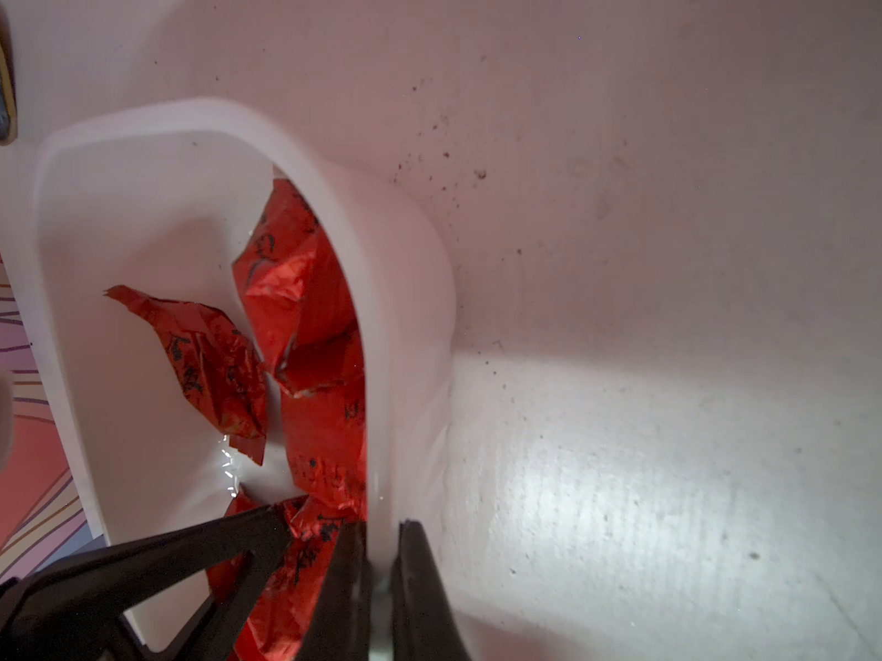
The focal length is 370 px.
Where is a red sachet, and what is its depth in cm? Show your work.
Location: (213, 354)
Endpoints: (179, 381), (240, 333)
Size in the image = √((240 - 179)² + (381 - 333)²) = 78 px
True size ≈ 4.0 cm
Distance = focal length · true size / size in the image = 370 · 4.0 / 78 = 19.0 cm
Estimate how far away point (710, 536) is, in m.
0.103
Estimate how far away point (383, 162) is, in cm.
12.9
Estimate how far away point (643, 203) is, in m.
0.094
